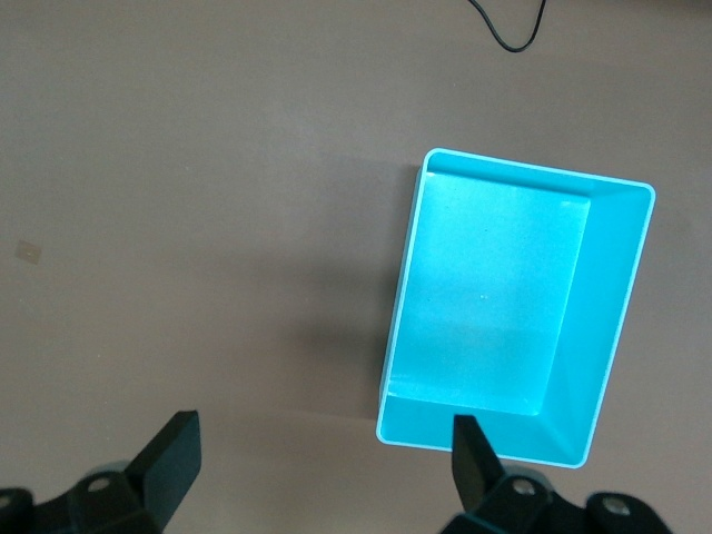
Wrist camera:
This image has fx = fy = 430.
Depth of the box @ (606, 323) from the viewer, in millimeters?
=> 459 mm, roughly.
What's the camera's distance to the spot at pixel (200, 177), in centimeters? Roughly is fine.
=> 52 cm or so.
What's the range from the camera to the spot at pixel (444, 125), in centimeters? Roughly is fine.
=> 52 cm.
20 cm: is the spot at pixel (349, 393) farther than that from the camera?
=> yes
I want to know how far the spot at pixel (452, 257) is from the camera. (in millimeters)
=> 540 mm, roughly.
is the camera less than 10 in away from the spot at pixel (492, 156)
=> no
